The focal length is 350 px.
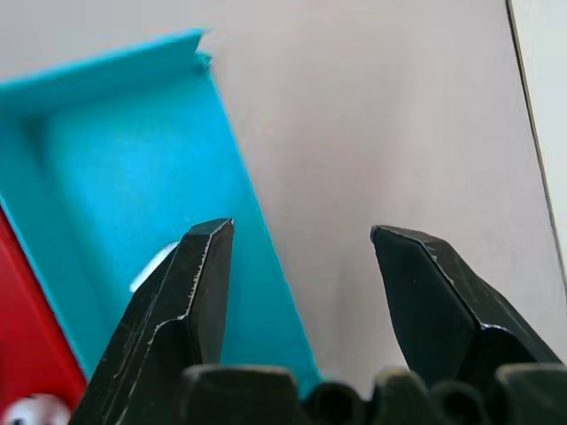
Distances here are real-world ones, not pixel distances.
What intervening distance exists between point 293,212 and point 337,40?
0.07 meters

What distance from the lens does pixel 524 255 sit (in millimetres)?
169

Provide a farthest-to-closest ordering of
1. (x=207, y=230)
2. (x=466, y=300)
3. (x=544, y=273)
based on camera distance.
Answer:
(x=544, y=273) > (x=207, y=230) > (x=466, y=300)

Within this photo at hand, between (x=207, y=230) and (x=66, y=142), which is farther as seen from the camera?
(x=66, y=142)

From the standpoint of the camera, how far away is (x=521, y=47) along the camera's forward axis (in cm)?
15.9

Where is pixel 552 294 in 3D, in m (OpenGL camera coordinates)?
(0.139, -0.042, -0.175)

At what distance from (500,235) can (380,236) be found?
101 millimetres

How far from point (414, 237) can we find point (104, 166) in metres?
0.11

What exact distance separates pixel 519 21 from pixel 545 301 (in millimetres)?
136

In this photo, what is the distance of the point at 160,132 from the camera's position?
0.424 feet

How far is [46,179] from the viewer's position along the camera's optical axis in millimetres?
123

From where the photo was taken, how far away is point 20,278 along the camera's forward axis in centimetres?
11.8

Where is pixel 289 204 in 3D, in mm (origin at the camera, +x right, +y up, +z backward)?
(4, 3, -141)

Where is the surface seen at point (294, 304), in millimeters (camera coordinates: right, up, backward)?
(6, -37, -140)

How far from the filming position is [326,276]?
142 millimetres

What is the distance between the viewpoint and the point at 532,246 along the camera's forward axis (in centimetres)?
17.0

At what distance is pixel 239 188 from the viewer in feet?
0.45

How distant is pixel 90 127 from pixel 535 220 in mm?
202

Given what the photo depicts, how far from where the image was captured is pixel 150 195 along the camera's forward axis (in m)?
0.13

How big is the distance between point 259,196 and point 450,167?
89mm

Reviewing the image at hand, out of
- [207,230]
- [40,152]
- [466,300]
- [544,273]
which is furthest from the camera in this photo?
[544,273]

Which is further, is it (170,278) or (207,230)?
(207,230)

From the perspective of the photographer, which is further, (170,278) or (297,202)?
(297,202)
